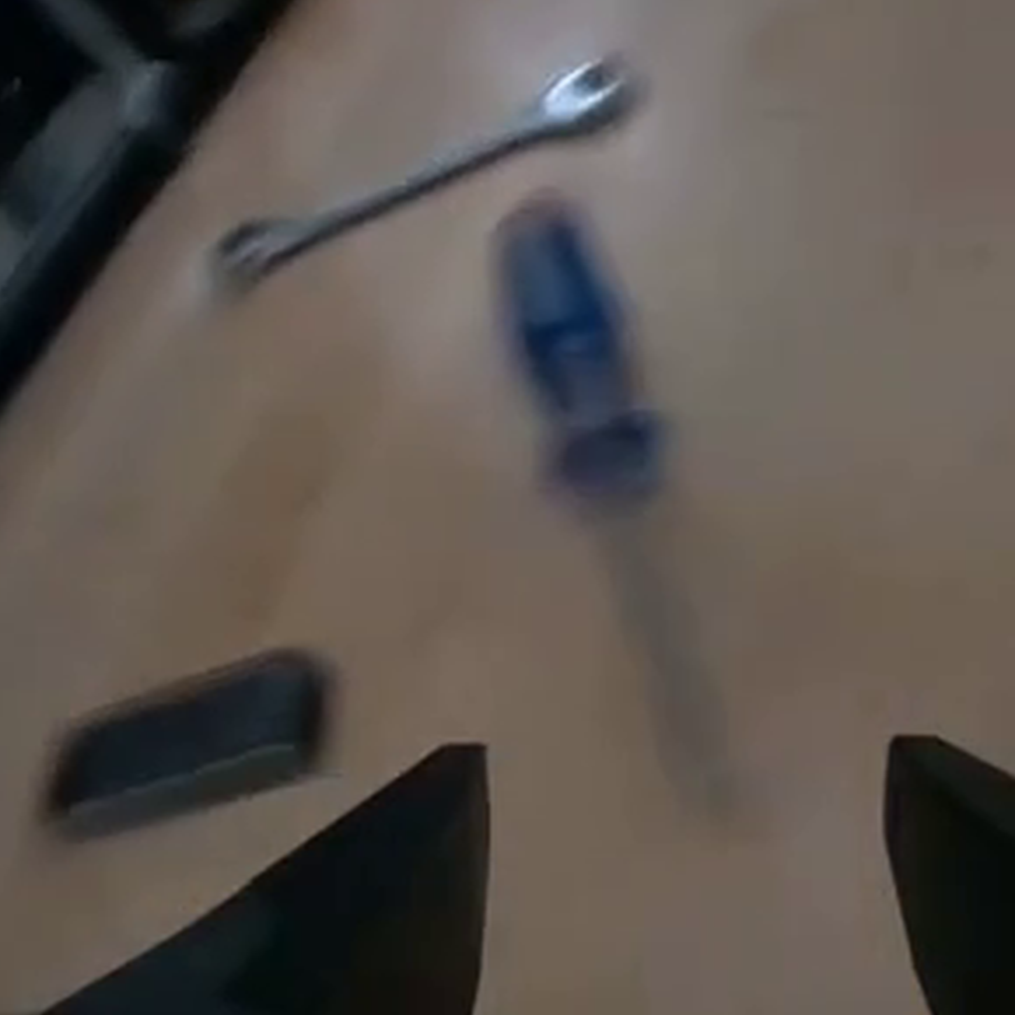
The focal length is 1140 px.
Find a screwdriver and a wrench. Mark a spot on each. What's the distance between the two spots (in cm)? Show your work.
Screwdriver: pixel (582, 341), depth ≈ 25.9 cm
Wrench: pixel (418, 176), depth ≈ 35.8 cm
Gap across the image ≈ 9.2 cm
Depth gap = 35.8 - 25.9 = 9.9 cm
Total distance = √(gap across the image² + depth gap²) = √(9.2² + 9.9²) = 13.5 cm
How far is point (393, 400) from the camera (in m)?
0.30
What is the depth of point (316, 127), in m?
0.42
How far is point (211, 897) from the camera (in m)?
0.22
